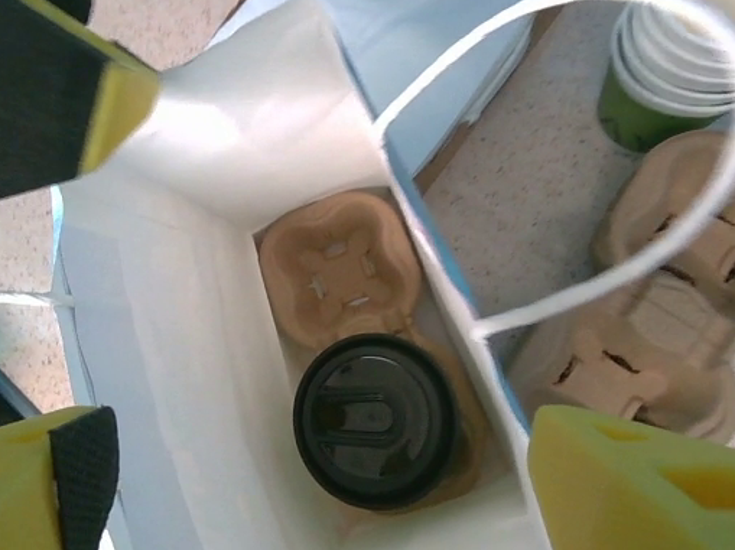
Along the approach vector, what's the offset from the TCP to the black round lid at <380, 435>? Give it in centimetres. 14.0
In the photo, does the black round lid at <380, 435> appear to the left of the hand? no
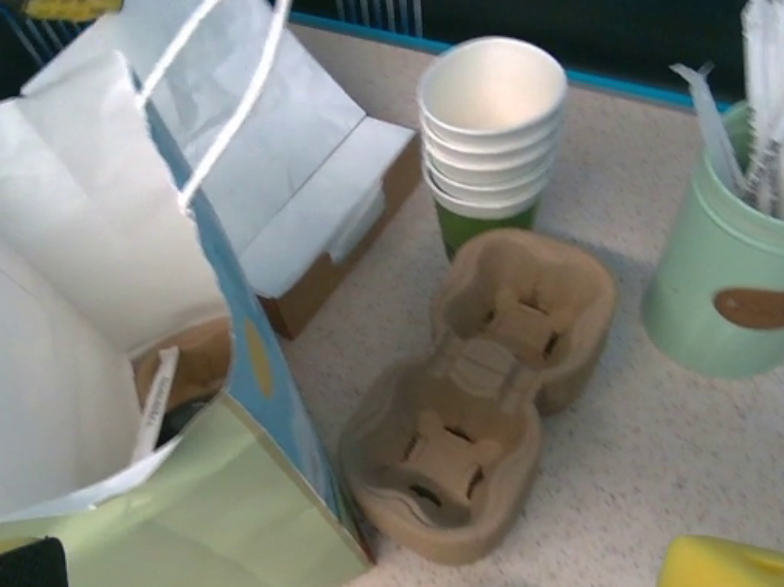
Along the approach vector, what's the offset from the TCP to the mint-green cup at <745, 281>? Give it in centimetres. 26.0
In the photo, does the mint-green cup at <745, 281> appear to the left of the hand? no
